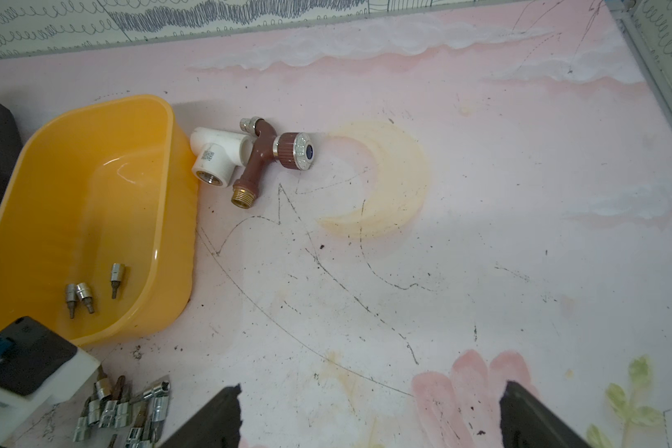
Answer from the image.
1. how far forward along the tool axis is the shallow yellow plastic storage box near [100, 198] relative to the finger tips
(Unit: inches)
10.1
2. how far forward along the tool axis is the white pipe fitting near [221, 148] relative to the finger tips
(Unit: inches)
10.0
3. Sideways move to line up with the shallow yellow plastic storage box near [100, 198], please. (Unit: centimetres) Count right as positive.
-32.7
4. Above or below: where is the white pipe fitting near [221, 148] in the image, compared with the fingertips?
Above.
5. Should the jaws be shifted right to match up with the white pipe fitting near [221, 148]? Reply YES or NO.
NO.
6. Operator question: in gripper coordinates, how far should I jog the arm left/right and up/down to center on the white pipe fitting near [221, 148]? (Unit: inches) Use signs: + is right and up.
-6.5, 1.4
